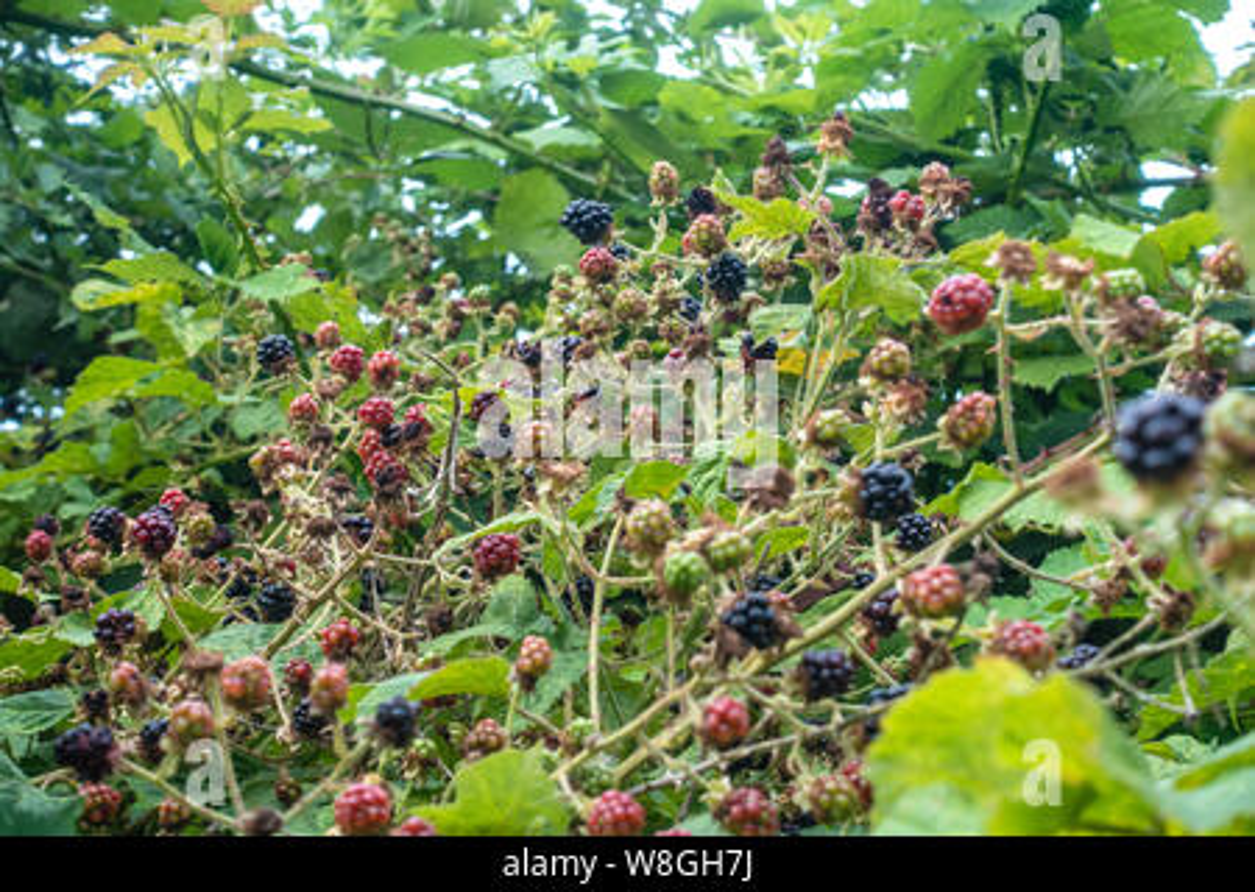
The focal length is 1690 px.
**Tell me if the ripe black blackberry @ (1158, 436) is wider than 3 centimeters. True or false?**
false

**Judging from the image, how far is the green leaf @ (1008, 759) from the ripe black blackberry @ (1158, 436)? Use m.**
0.082

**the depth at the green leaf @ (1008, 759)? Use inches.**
14.8

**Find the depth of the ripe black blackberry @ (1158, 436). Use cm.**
34.3

